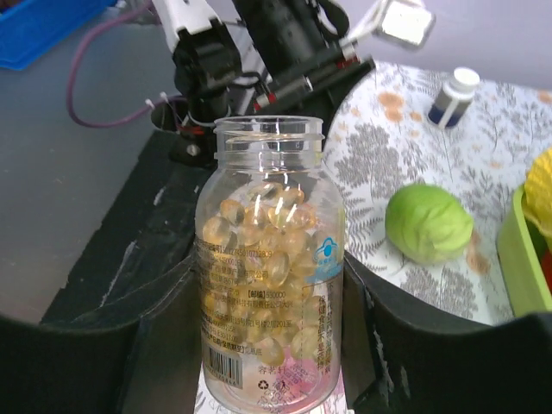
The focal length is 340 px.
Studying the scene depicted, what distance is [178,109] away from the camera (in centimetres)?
55.8

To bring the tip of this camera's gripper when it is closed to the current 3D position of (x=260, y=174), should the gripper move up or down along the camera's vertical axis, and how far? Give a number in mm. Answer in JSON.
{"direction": "up", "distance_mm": 30}

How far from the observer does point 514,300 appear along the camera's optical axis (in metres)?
0.38

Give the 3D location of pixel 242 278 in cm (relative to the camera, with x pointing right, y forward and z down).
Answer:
(-1.0, 9.7, 1.9)

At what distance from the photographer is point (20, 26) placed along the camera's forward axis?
57.4cm

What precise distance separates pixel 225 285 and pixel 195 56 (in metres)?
0.39

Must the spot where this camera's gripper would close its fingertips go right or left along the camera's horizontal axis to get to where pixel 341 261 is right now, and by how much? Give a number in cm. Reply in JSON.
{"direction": "right", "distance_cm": 2.2}

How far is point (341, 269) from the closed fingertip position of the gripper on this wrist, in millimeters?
46

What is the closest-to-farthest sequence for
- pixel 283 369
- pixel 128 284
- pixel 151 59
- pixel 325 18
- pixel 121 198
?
pixel 283 369 < pixel 325 18 < pixel 128 284 < pixel 121 198 < pixel 151 59

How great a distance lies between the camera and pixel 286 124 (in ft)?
0.32

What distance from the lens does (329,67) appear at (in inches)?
10.20

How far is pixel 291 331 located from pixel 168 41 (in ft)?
1.41

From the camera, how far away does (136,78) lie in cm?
60.4

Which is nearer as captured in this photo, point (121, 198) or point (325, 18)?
point (325, 18)

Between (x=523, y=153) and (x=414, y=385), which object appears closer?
(x=414, y=385)

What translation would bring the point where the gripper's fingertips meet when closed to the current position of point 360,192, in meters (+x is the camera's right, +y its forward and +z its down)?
(0.120, 0.331, -0.045)

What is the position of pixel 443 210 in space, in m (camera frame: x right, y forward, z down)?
(0.176, 0.355, 0.000)

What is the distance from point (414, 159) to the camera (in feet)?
1.71

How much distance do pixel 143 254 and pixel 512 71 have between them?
2.489 feet

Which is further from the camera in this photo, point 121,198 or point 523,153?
point 523,153

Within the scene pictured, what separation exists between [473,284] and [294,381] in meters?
0.39

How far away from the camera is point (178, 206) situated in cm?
45.6

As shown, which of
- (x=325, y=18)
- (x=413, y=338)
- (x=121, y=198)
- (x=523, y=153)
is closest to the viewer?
(x=413, y=338)

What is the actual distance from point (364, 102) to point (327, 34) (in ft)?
1.08

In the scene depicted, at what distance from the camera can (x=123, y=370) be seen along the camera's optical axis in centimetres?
6.1

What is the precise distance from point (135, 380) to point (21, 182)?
0.52m

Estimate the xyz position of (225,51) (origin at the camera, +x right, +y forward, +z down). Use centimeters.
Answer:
(-6.5, 43.0, -20.3)
